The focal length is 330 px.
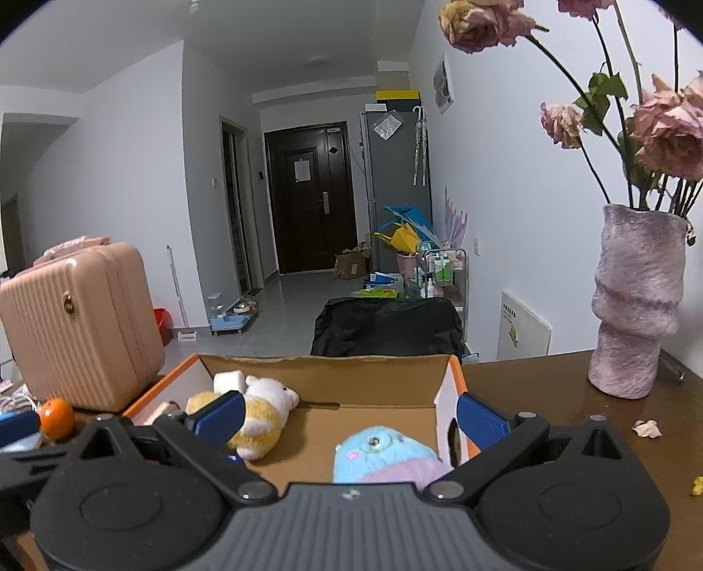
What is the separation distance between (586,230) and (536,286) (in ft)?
1.159

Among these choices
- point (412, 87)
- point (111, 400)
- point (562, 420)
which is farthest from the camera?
point (412, 87)

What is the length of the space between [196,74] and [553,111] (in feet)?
10.503

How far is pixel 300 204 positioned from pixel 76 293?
4435 millimetres

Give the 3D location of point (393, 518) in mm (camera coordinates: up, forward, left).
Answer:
(-35, 48, -7)

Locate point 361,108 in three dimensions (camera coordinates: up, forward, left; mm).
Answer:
(2898, 3874, -123)

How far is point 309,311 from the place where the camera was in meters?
3.101

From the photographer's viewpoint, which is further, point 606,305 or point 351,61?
point 351,61

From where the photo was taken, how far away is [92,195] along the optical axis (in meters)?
2.238

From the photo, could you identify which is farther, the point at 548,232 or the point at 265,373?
the point at 548,232

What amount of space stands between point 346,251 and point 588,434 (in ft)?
14.151

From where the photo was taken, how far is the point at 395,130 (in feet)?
8.162

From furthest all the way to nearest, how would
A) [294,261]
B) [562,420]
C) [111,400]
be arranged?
[294,261]
[111,400]
[562,420]

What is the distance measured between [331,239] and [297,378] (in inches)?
172.61

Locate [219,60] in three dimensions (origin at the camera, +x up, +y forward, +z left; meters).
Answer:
(2.682, 2.418, 1.391)

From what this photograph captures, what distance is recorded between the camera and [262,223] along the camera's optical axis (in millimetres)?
4226

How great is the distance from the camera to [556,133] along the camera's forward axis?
302mm

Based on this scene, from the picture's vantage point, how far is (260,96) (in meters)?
3.611

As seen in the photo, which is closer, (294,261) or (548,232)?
(548,232)

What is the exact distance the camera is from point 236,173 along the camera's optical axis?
11.286 feet

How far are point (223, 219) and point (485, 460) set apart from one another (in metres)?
3.406

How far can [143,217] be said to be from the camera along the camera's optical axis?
233.7 cm

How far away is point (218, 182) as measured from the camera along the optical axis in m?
2.876
